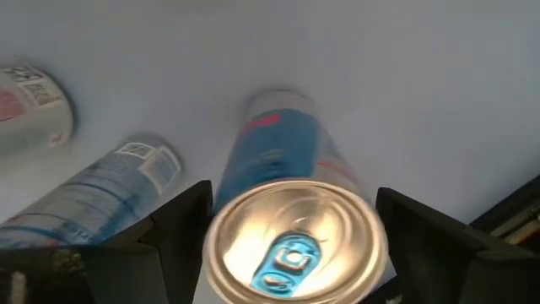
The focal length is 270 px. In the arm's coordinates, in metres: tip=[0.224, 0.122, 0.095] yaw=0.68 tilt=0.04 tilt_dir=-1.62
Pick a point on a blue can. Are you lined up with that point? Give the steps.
Blue can: at (291, 228)
Where the gripper would land: (299, 201)
Gap right in the picture ≈ -0.004 m
Gap up in the picture ≈ 0.005 m (as if seen from straight overhead; perspective puts the point's pixel below the landing spot)
Picture right, in the arm's axes = (cos(yaw), sin(yaw)) = (cos(0.68), sin(0.68)) = (0.778, 0.629)
Picture up, in the arm's axes = (-sin(yaw), cos(yaw)) = (-0.629, 0.778)
Move = gap right * picture right + gap up * picture up = -0.004 * (0.778, 0.629) + 0.005 * (-0.629, 0.778) = (-0.006, 0.001) m
Target = tip + move = (0.224, 0.122) + (-0.006, 0.001) = (0.218, 0.123) m
Length of the move = sqrt((-0.006)^2 + 0.001^2) = 0.006 m
Lined up (within 0.02 m)? 0.006 < 0.02, so yes
